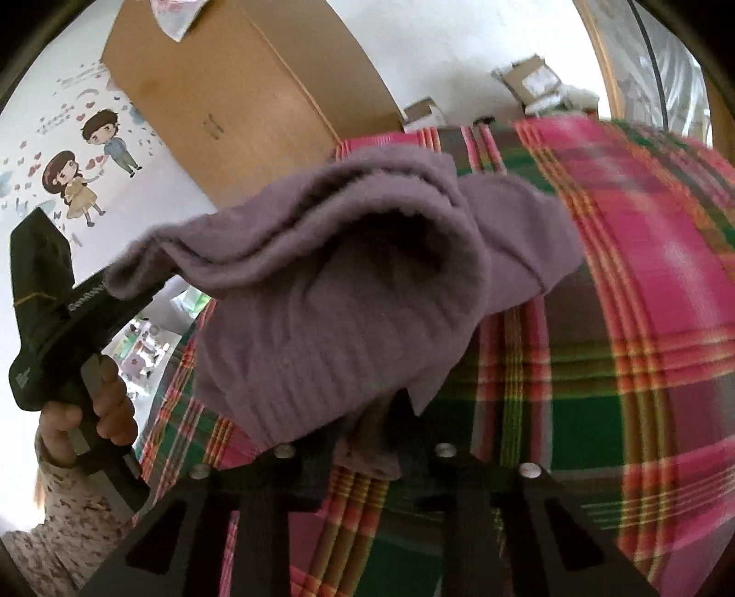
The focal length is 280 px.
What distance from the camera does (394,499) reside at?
11.5cm

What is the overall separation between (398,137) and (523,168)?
0.214 metres

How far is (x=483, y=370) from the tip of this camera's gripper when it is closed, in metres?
0.061

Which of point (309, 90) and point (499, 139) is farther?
point (309, 90)

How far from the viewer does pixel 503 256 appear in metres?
0.096

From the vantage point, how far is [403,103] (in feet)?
3.207

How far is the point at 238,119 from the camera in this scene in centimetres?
70.6

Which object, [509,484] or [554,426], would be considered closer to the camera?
[509,484]

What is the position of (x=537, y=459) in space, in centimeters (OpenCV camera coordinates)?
(7.4, 5.8, 9.3)

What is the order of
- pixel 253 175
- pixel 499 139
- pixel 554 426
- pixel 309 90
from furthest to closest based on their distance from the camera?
pixel 253 175, pixel 309 90, pixel 499 139, pixel 554 426

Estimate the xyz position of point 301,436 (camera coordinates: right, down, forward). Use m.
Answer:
(-0.020, 0.036, 0.083)

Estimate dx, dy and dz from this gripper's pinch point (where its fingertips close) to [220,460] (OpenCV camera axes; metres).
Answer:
(-0.117, 0.074, 0.056)

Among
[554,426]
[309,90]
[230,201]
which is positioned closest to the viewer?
[554,426]

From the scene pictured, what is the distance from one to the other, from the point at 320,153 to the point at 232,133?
1.200 feet

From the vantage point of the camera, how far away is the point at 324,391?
0.254 ft

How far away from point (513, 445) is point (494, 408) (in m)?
0.021

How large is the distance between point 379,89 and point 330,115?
430mm

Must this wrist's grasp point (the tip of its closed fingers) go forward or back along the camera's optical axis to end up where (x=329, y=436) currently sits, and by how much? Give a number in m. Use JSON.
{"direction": "back", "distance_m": 0.043}

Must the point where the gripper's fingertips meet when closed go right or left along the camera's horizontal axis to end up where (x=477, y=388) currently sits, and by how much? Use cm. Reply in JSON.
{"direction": "right", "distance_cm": 5.5}

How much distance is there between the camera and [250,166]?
88.9 cm

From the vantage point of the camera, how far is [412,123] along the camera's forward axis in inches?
37.71

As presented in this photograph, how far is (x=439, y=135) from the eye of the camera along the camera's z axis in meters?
0.329

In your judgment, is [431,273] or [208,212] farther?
[208,212]

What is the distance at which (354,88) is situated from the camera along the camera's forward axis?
76.3 centimetres

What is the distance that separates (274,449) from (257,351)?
0.031 m

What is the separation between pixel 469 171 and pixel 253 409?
0.312 m

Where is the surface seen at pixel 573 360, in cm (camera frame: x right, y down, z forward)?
(10.1, 1.8, 10.9)
